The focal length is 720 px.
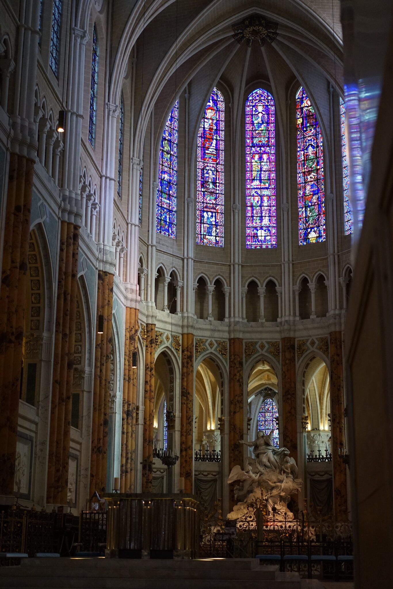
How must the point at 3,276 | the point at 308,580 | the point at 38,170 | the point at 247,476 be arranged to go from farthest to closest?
the point at 247,476, the point at 38,170, the point at 3,276, the point at 308,580

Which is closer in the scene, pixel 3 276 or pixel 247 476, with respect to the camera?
pixel 3 276

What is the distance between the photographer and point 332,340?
2667 centimetres

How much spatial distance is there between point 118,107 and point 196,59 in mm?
6775

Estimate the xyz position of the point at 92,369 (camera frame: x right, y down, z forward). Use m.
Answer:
(-2.95, 2.14, 20.42)

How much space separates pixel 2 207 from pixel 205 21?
16.3 m

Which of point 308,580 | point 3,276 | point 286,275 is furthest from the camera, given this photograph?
point 286,275

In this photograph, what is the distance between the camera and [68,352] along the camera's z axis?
1727cm

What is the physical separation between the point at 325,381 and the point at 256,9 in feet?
55.7

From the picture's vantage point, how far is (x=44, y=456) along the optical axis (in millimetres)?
16031

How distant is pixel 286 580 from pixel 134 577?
5.98 ft

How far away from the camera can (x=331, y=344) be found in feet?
87.5

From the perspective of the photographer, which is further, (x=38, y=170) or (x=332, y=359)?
(x=332, y=359)

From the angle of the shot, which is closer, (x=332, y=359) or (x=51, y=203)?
(x=51, y=203)

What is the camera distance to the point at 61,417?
54.6 feet

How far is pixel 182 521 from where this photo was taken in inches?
440

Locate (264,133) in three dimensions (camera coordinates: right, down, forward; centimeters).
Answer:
(290, -688, 3075)

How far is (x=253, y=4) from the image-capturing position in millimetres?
27281

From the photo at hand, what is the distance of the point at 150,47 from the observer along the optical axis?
88.8ft

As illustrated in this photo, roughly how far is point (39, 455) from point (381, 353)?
15.2 metres

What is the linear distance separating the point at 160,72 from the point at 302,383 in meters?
12.9

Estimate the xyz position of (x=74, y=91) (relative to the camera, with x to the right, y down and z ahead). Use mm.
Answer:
(-3183, -5307, 18859)

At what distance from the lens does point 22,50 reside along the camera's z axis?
1488 centimetres
